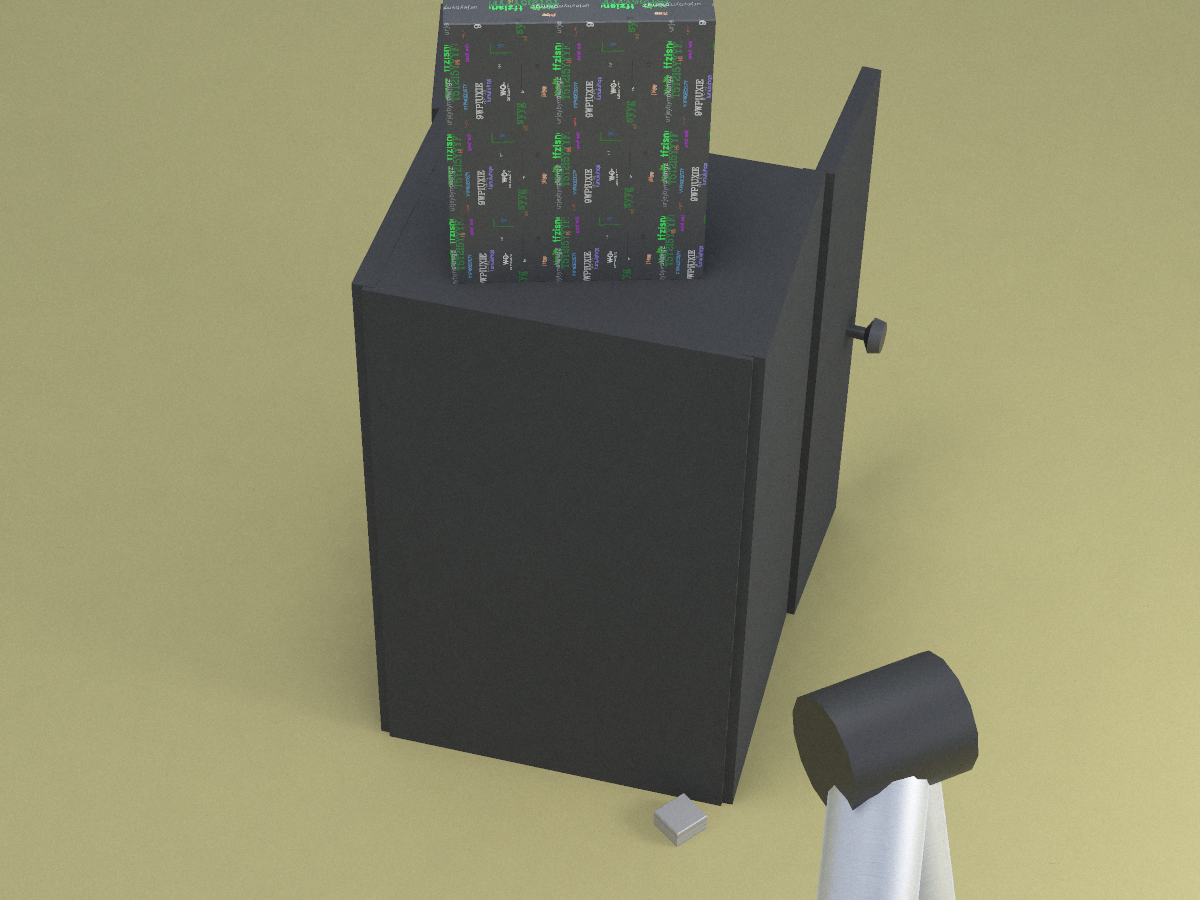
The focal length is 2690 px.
Q1. Determine whether the block near (680, 820) is positioned at a distance of less than 4 metres from the camera.
A1. yes

Q2. The box near (578, 138) from the surface at (622, 605), distance? Give it in meters. Reply in plain English.
A2. I get 0.37 metres.

Q3. how far between the block near (680, 820) and the surface at (943, 502)
Give it in meters. Reply in plain English.
A3. Around 0.41 metres, point to point.

